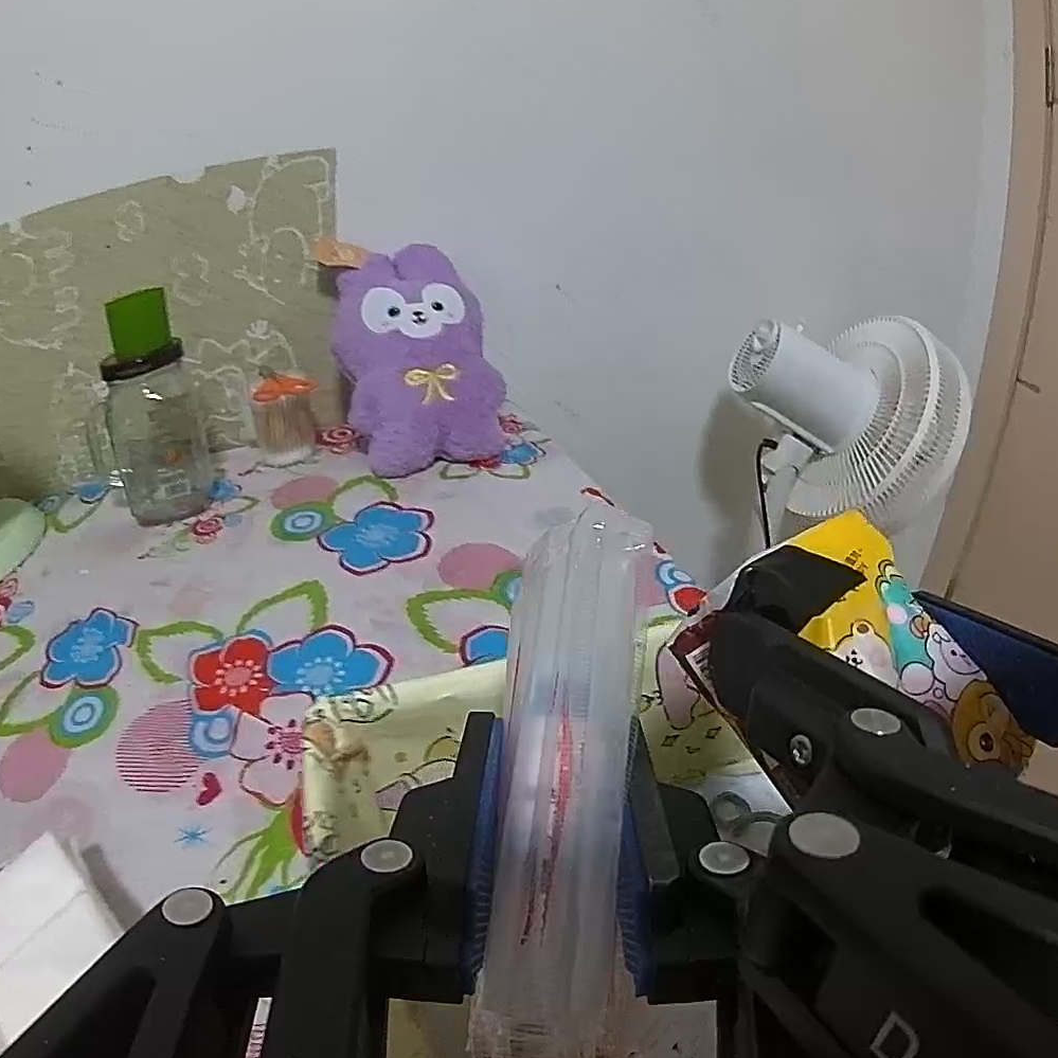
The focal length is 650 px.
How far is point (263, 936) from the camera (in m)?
0.064
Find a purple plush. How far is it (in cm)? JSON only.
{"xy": [407, 328], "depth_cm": 51.5}
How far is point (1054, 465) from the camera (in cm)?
83.8
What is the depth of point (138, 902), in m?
0.211
